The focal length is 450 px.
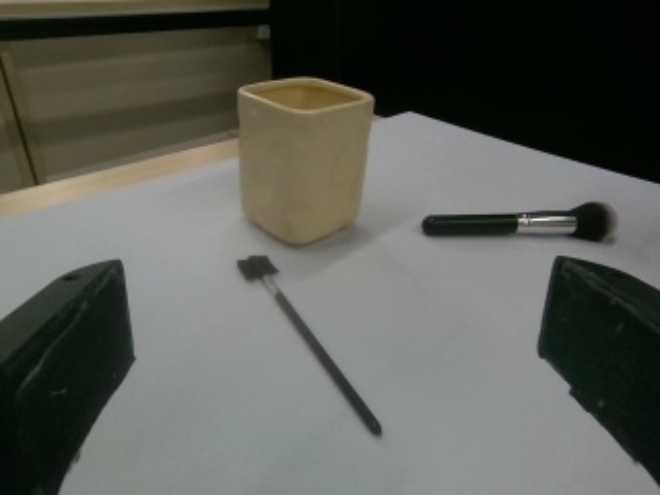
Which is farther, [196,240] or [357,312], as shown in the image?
[196,240]

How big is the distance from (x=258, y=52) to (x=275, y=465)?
69.70 inches

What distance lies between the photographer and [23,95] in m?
1.22

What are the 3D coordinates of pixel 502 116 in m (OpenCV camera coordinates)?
(0.388, -0.297, 1.048)

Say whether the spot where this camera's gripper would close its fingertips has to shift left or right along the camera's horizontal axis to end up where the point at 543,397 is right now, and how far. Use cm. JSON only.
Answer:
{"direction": "right", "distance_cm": 11.5}

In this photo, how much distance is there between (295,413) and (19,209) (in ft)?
1.17

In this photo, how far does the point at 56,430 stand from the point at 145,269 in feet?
0.87

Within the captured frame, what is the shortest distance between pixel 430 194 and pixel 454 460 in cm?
28.5

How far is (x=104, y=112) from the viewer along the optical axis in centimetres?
140.4

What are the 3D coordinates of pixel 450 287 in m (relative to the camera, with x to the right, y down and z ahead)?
(0.085, 0.029, 0.326)

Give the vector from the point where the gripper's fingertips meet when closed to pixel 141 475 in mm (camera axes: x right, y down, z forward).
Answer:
(-83, 93, 75)

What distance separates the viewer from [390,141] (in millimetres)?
578

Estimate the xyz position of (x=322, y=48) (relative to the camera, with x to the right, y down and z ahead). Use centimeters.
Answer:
(-2.5, -62.7, 141.1)

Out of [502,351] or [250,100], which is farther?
[250,100]

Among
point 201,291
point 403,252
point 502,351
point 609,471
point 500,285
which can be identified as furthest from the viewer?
point 403,252

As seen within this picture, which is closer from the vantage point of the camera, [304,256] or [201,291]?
[201,291]

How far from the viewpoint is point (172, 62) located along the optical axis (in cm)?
149.6

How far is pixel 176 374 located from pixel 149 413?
26 millimetres

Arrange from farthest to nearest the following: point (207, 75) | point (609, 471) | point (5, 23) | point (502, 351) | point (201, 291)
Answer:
1. point (207, 75)
2. point (5, 23)
3. point (201, 291)
4. point (502, 351)
5. point (609, 471)

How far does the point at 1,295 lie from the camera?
0.27 m

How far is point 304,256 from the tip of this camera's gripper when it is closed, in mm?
230

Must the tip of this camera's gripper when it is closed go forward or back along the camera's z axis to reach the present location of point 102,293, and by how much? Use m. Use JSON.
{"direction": "back", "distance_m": 0.037}

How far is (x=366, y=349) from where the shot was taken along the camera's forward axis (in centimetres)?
26.7

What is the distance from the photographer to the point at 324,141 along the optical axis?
12.08 inches

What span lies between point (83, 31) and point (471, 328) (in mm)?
1036

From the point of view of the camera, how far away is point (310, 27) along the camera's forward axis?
141.2cm

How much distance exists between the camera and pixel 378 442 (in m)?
0.22
